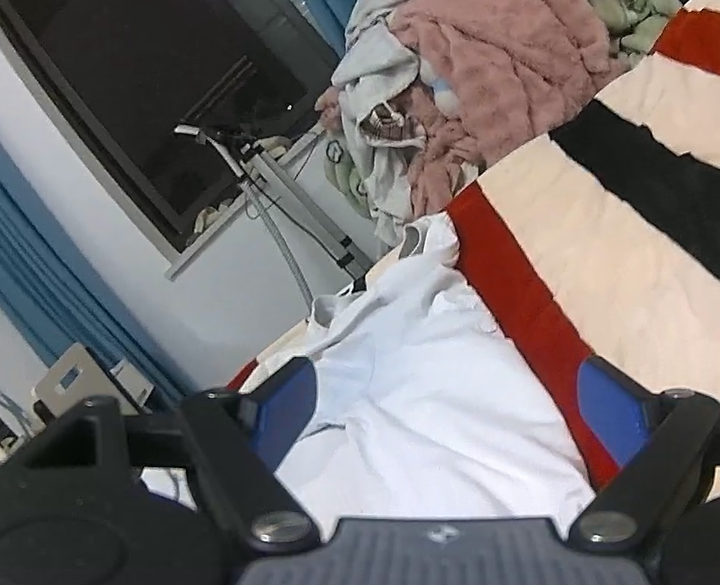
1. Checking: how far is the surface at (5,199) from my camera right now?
190.2 cm.
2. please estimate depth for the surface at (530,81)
110.2 cm.
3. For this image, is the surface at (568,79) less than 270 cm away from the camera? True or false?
True.
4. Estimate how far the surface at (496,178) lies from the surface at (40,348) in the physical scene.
210.1 cm.
